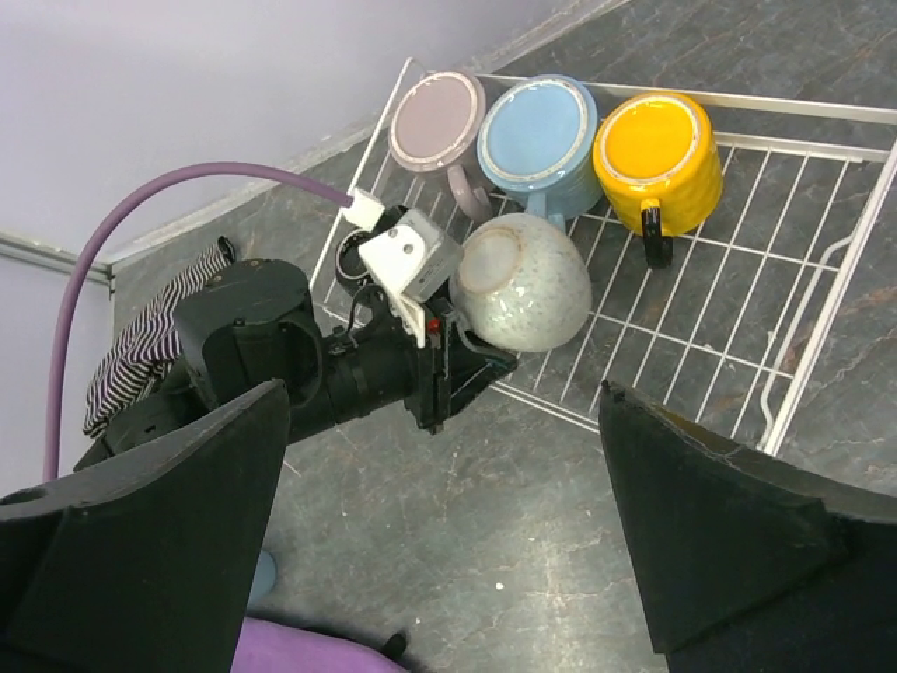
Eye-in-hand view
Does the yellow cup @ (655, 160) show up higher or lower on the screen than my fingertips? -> Higher.
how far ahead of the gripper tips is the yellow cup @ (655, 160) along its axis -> 0.259 m.
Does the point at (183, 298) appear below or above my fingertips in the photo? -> Above.
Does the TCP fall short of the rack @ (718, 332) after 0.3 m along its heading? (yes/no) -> No.
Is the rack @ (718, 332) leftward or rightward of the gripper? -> Right.
